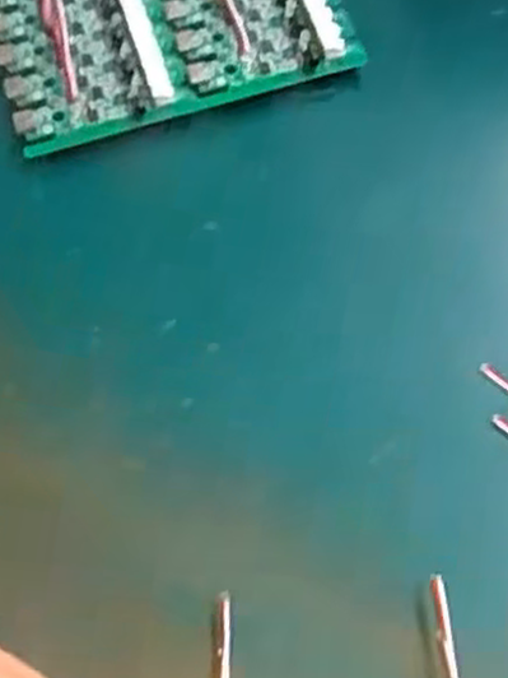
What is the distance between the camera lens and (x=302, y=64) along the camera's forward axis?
36.1cm

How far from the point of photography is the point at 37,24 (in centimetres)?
38.2

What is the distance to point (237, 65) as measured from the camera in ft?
1.19

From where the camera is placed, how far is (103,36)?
375mm

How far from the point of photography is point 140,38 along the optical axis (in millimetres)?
373

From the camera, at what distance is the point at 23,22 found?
38.3cm

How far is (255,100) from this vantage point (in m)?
0.36
